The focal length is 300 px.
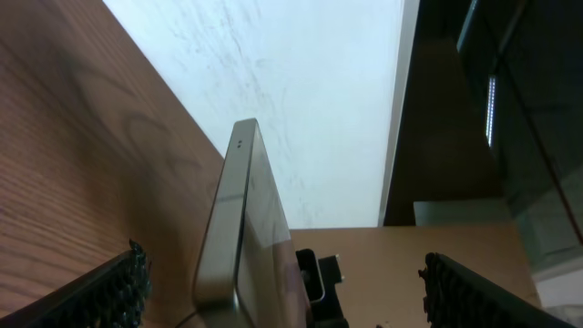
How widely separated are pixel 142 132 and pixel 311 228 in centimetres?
77.9

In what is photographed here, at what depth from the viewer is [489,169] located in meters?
1.031

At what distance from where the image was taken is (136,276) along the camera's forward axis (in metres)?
0.086

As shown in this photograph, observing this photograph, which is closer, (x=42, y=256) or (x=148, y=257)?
(x=42, y=256)

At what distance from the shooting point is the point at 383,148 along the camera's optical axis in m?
0.616

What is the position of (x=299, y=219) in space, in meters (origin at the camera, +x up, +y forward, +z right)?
(-0.186, 1.006, 0.018)

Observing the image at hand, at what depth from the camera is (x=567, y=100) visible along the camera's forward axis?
1947mm

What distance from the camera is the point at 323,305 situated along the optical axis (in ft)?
0.791

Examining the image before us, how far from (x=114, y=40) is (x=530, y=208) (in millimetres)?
3019

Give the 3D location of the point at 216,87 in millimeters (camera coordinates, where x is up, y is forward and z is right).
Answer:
(124, 481, -126)

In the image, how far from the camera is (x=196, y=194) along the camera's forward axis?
0.550 metres

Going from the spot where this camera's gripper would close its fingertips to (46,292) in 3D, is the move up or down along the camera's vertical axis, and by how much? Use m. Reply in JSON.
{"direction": "down", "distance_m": 0.086}

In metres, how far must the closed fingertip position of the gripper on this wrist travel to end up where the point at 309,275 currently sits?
0.159

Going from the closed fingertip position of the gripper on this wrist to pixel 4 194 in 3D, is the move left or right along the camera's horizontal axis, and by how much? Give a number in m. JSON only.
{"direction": "left", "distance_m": 0.241}

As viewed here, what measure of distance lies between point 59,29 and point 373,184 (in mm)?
669

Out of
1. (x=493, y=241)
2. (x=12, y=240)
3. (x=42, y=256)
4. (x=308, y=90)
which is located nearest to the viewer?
(x=12, y=240)

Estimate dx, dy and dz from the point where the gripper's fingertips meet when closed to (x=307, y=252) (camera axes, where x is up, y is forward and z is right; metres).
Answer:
(-0.041, 0.155, 0.012)

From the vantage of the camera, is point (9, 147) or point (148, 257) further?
point (148, 257)

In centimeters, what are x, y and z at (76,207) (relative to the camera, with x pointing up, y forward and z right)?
(-4.5, 30.8, -22.9)

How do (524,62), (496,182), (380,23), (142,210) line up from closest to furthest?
(380,23) → (142,210) → (496,182) → (524,62)

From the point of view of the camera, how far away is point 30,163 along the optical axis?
0.265 meters

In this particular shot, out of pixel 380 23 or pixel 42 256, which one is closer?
pixel 42 256

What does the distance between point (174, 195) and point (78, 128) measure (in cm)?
19.2

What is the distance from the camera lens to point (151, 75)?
0.438 m

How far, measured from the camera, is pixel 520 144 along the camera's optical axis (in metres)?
2.437

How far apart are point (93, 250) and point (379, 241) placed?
841 millimetres

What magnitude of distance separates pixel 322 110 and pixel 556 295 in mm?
2708
